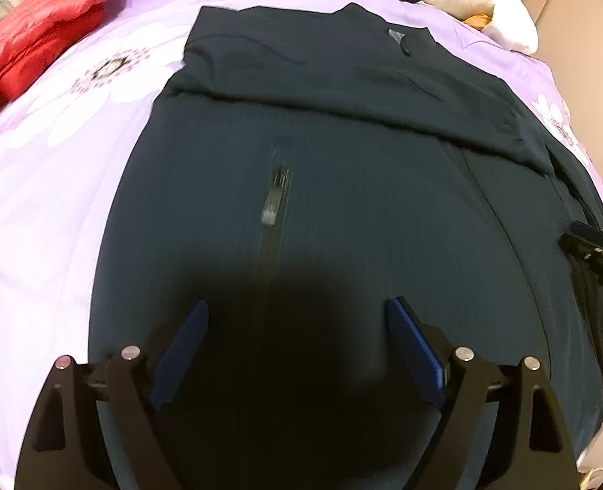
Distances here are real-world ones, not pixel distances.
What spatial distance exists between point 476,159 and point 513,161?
79 millimetres

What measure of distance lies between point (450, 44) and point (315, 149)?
597 mm

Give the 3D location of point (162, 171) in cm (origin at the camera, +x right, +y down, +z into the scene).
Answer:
(-8.9, -4.6, 14.9)

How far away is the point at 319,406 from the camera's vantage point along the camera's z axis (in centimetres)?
10.4

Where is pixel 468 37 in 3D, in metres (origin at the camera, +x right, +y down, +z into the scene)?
(0.434, -0.520, 0.416)

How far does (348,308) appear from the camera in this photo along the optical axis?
127 millimetres

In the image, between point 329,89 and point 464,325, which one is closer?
point 464,325

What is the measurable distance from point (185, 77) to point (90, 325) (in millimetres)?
211

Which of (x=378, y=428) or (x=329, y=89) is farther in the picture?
(x=329, y=89)

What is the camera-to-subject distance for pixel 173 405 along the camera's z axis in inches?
3.71

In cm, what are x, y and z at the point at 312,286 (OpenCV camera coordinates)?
(0.6, 2.0, 13.0)

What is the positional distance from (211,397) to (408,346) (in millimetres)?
88

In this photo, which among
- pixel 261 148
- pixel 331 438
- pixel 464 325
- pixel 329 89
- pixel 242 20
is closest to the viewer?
pixel 331 438

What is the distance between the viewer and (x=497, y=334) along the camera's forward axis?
125mm

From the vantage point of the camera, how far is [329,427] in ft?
0.327

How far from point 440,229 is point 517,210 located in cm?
11.3

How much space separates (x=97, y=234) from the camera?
0.131 m

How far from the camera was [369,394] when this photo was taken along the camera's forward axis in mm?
108

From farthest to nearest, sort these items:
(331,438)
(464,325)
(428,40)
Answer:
(428,40) > (464,325) > (331,438)

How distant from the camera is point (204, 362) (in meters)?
0.106

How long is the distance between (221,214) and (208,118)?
90mm

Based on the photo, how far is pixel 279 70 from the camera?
0.638ft

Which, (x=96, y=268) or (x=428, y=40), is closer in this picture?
(x=96, y=268)
